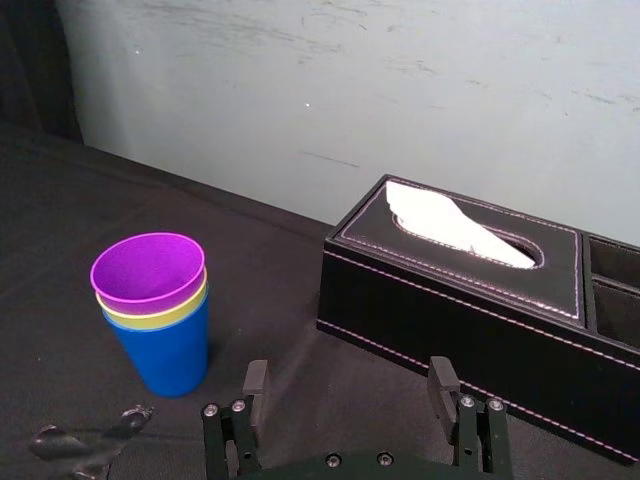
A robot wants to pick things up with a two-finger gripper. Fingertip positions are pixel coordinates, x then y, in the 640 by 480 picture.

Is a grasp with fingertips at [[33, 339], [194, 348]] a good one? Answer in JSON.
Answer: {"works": false, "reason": "slips"}

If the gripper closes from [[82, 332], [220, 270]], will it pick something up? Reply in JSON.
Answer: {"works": true}

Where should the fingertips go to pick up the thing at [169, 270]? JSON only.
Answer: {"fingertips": [[84, 319], [224, 281]]}

